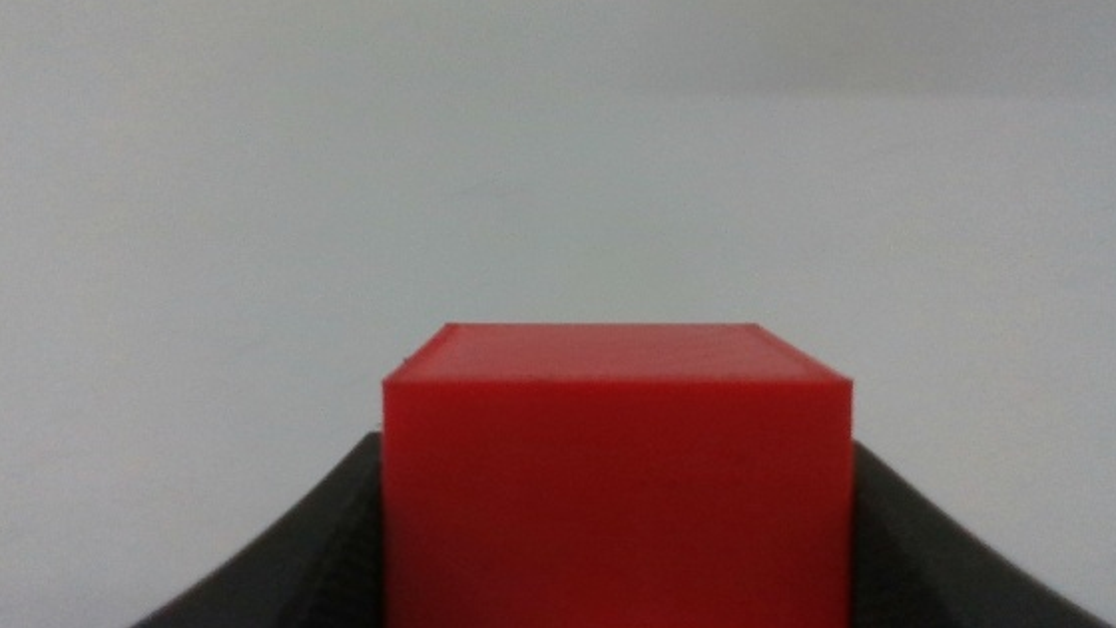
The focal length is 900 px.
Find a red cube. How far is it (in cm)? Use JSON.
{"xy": [618, 455], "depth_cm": 9.7}
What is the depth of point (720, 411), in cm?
9.7
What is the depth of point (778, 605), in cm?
9.9
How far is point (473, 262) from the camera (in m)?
0.257
